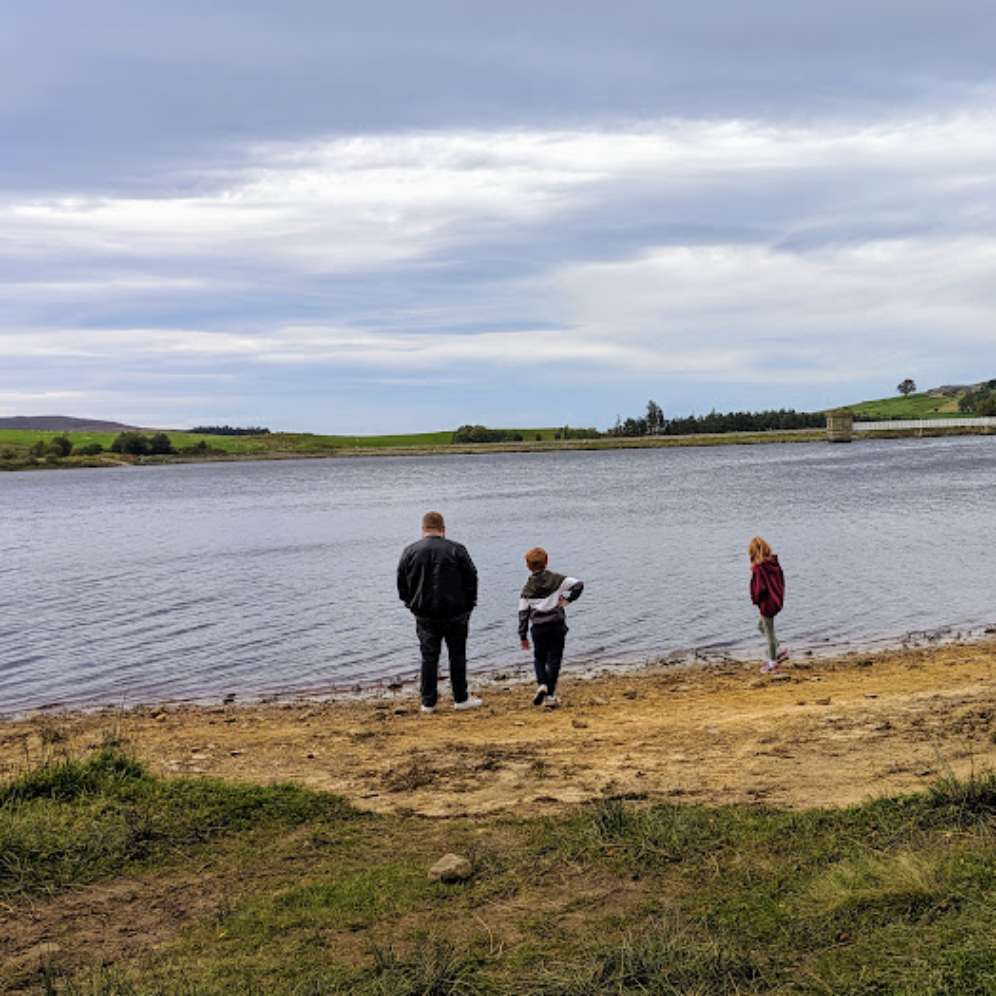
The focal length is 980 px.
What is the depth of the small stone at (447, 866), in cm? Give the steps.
Edge pixels: (428, 871), (472, 869)
Real size: about 27.9 cm
Apparent size = sqrt((472 - 428)^2 + (871 - 869)^2) = 44 px
Distance from the camera = focal length * real size / apparent size = 980 * 27.9 / 44 = 621.4 cm
